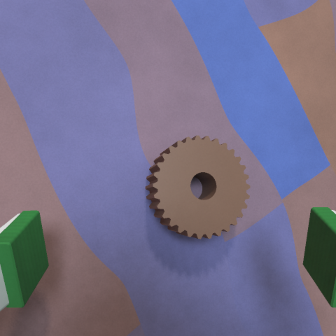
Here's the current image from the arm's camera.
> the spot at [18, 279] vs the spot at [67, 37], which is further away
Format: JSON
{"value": "spot at [67, 37]"}
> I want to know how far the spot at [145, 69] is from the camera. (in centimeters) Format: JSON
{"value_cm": 16.9}
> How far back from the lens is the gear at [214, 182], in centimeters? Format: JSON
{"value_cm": 15.3}
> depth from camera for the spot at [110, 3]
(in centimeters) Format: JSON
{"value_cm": 16.9}
